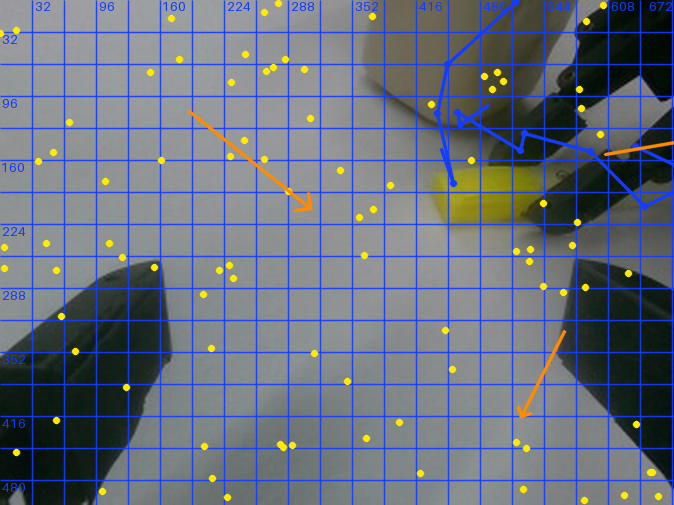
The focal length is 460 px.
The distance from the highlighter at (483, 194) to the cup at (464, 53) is 66 millimeters.
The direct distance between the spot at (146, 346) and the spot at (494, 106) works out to 213 millimeters.
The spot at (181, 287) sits 161 millimeters from the camera.
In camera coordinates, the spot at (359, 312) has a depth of 163 millimeters.
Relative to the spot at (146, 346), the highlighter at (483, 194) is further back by 111 millimeters.
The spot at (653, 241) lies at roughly 204 millimeters from the camera.
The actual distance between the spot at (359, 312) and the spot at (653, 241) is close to 140 millimeters.
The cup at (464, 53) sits 205 millimeters from the camera.
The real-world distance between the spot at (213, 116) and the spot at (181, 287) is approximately 107 millimeters.
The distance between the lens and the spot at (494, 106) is 235 millimeters.
